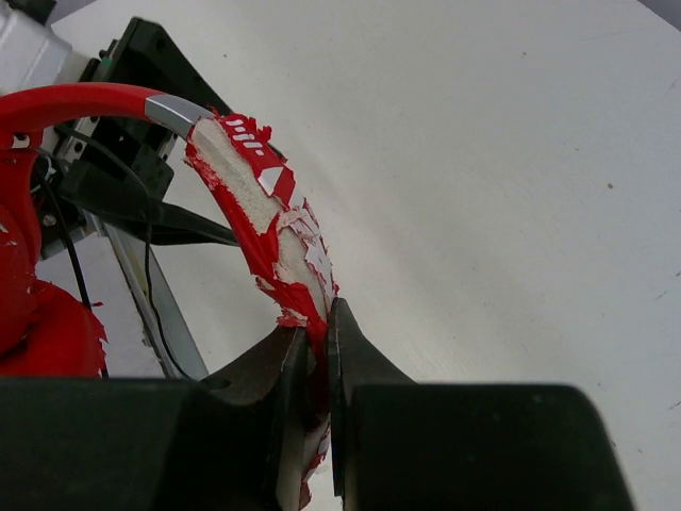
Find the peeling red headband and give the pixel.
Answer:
[271,229]

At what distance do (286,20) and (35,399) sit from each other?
2.245 feet

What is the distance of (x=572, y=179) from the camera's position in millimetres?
467

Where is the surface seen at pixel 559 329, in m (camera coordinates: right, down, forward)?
(0.218, 0.068, 0.413)

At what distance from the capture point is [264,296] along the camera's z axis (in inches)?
18.27

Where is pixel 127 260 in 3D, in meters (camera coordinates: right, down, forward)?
(-0.258, -0.002, 0.500)

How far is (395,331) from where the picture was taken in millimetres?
433

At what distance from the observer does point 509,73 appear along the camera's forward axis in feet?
1.728

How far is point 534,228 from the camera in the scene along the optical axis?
0.453 metres

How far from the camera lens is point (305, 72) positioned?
0.570 meters

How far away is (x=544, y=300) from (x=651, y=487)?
1.431 ft

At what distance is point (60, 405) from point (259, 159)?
0.284ft

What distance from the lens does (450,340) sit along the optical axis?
0.423 metres

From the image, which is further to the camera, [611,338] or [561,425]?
[611,338]

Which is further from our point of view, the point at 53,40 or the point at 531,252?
the point at 531,252

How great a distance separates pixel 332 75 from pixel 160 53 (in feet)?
1.167

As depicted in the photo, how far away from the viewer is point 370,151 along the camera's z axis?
51.3 cm

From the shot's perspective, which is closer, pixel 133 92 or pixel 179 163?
pixel 133 92
